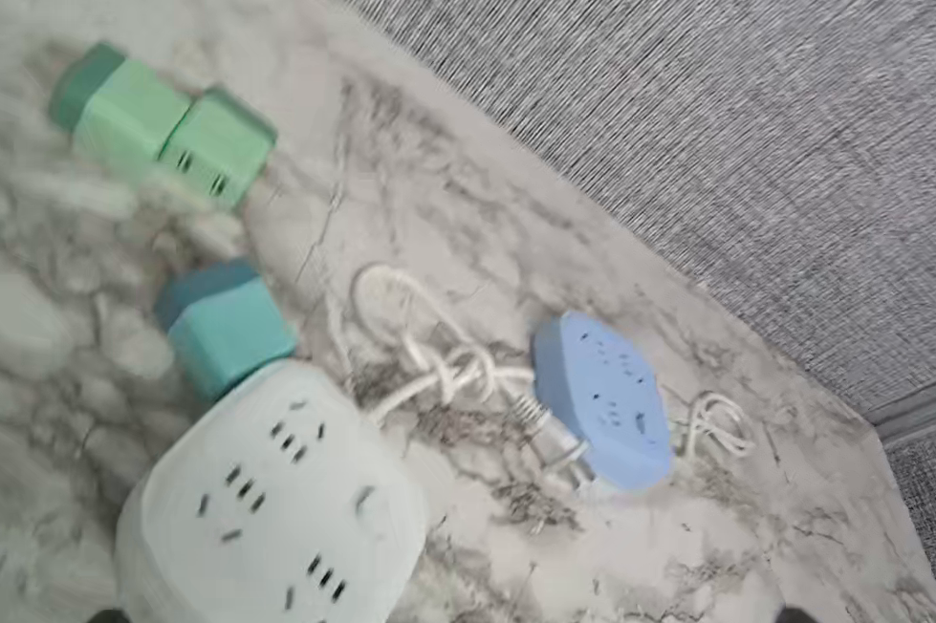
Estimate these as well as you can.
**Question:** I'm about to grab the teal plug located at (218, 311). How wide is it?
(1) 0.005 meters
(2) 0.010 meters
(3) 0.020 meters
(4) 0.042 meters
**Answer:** (4) 0.042 meters

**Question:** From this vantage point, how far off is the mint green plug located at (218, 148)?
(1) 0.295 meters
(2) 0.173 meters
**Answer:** (1) 0.295 meters

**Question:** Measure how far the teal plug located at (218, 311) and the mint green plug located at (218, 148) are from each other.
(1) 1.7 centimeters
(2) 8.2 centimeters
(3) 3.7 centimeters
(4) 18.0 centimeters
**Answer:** (2) 8.2 centimeters

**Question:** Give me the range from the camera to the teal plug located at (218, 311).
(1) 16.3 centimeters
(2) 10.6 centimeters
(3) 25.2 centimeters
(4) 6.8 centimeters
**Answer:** (3) 25.2 centimeters

